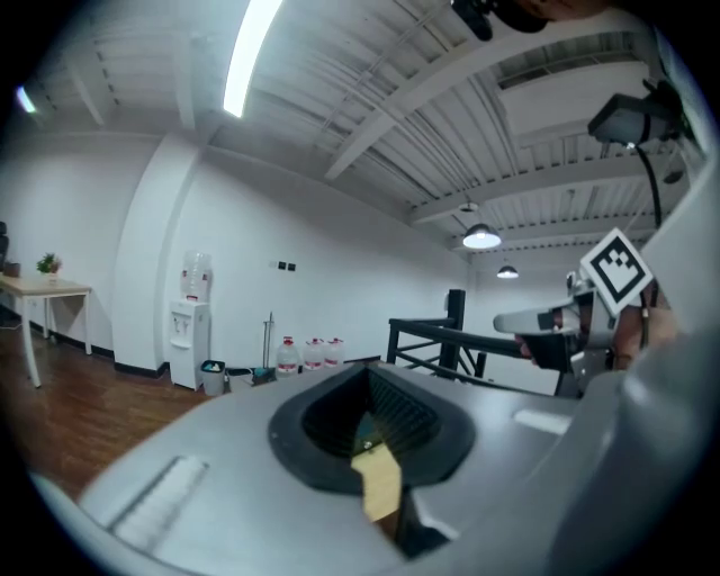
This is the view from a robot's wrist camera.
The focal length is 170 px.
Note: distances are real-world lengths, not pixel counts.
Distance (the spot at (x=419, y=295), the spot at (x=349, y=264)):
1.75 m.
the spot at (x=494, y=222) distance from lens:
2.83 m.
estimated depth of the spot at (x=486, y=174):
1.71 m.
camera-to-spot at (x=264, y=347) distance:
1.68 m.
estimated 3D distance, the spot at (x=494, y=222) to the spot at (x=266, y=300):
4.25 m.
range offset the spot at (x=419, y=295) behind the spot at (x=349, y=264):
0.98 m.
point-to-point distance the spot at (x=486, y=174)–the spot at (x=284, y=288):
3.00 m.
